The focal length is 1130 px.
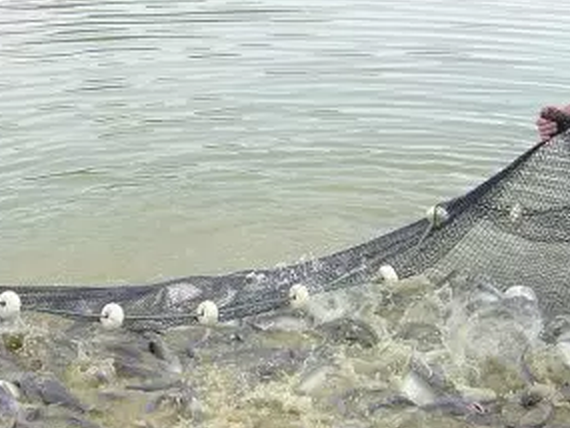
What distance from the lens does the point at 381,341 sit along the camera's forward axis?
24.0ft

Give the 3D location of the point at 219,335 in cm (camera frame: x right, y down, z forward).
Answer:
(-42, 77, 721)

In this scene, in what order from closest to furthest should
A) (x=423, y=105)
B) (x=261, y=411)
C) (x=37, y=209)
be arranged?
1. (x=261, y=411)
2. (x=37, y=209)
3. (x=423, y=105)

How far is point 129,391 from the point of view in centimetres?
679

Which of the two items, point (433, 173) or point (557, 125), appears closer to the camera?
point (557, 125)

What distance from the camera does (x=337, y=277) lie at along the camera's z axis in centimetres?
753

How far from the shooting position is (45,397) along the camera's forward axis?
21.6ft

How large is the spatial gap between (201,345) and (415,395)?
137 cm

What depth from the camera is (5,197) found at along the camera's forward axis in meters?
9.98

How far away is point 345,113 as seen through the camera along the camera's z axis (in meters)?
12.5

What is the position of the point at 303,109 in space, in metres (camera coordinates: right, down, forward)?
(0.20, -1.16, 12.55)

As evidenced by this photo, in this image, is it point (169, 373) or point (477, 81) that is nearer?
point (169, 373)

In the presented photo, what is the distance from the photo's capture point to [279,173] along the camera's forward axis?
10805mm

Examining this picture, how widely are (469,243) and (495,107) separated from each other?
541 centimetres

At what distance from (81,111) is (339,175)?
123 inches

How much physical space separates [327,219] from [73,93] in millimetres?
4187

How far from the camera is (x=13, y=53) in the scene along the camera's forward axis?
46.4 feet

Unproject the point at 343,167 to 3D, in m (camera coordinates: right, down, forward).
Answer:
(0.55, -0.46, 11.01)

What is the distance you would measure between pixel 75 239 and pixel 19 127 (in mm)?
2817

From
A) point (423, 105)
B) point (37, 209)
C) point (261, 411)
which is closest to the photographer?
point (261, 411)

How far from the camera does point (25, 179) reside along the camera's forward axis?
1040 cm

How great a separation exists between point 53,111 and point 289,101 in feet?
8.72

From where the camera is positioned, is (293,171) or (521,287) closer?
(521,287)
